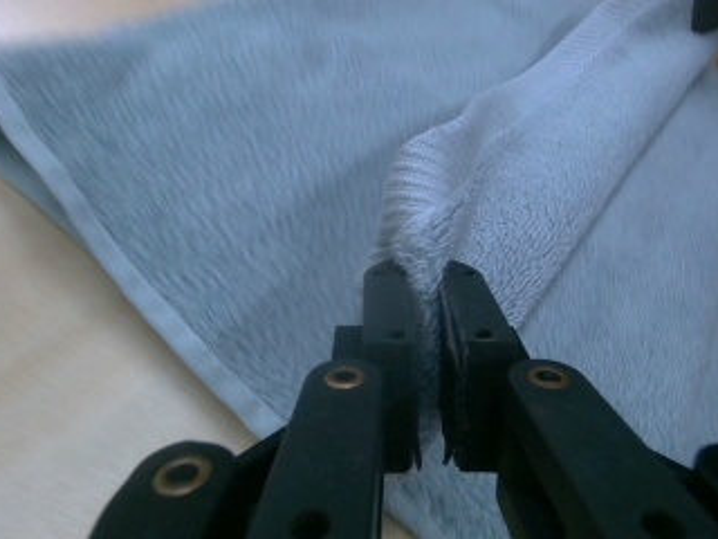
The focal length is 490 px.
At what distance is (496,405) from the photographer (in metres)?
0.07

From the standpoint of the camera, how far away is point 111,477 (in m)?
0.13

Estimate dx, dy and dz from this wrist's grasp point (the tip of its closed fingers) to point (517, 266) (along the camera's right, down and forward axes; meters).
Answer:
(0.034, -0.009, 0.029)

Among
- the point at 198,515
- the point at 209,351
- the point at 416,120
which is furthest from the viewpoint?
the point at 416,120

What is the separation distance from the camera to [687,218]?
0.774ft

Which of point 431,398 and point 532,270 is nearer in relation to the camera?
point 431,398

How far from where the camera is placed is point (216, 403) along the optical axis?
0.14 m

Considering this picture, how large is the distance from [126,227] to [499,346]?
127mm

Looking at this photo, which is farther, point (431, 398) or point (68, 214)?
point (68, 214)

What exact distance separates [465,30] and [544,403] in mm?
269

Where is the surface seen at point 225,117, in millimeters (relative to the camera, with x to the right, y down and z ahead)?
(-52, -59, 192)

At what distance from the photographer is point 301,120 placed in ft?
0.67

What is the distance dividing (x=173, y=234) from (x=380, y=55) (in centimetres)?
14.5

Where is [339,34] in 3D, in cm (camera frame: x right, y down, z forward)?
(-0.9, -11.6, 24.0)

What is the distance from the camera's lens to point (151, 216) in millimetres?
161

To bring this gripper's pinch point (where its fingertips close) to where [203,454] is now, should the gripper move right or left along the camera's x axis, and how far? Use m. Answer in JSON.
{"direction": "left", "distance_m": 0.032}

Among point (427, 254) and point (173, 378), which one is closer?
point (427, 254)

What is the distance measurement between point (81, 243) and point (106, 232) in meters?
0.01

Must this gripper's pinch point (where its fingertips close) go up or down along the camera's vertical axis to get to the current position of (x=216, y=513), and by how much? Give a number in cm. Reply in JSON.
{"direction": "down", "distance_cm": 1.8}

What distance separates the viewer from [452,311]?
85 millimetres

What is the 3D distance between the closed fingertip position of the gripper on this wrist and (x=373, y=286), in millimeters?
21

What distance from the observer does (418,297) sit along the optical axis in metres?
0.10

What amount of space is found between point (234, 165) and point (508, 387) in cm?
14.4

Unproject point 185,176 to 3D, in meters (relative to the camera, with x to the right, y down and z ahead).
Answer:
(-0.062, -0.033, 0.175)

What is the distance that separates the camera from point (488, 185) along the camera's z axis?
16.1cm

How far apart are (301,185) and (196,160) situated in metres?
0.04

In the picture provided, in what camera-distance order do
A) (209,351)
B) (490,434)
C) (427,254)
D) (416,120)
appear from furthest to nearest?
(416,120), (209,351), (427,254), (490,434)
